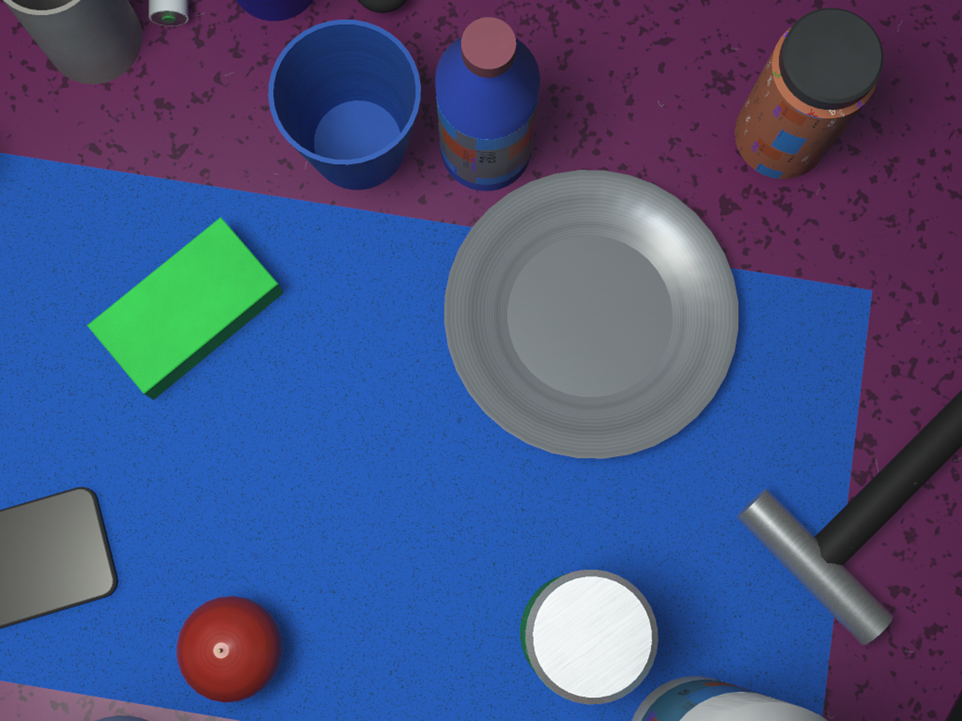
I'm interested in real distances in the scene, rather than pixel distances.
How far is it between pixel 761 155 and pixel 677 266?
89mm

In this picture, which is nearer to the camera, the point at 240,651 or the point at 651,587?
the point at 240,651

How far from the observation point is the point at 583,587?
2.568 ft

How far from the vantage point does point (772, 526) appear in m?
0.87

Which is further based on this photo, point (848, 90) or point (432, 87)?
point (432, 87)

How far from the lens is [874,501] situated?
0.88 metres

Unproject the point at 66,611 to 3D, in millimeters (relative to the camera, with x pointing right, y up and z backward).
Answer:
(-263, -159, -887)

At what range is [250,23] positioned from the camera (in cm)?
95.5

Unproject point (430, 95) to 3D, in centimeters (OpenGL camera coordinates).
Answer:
(-3.4, 17.9, -94.7)

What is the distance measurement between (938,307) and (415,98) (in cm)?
37.1

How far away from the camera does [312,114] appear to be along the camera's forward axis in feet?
3.02

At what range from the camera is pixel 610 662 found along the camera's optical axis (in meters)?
0.78

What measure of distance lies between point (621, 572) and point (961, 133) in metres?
0.38

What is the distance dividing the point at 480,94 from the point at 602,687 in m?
0.34

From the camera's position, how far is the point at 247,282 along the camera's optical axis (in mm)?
894

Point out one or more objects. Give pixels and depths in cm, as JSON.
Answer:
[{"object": "cup", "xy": [347, 100], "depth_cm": 94.0}, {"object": "hammer", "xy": [854, 526], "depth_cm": 87.3}]

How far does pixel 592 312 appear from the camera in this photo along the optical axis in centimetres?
91.7

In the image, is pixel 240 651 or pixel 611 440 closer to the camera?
pixel 240 651
